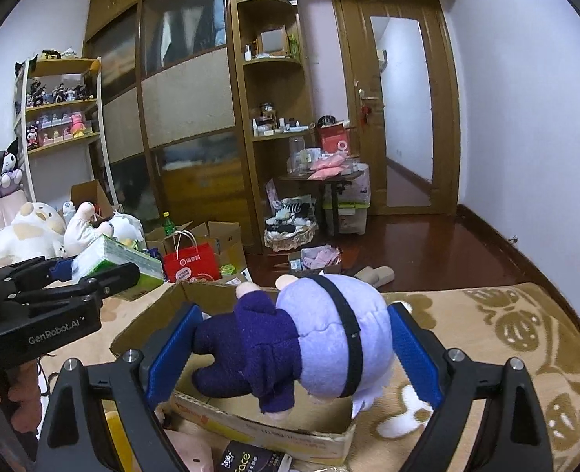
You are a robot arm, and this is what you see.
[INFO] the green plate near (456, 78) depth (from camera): No green plate in this image.
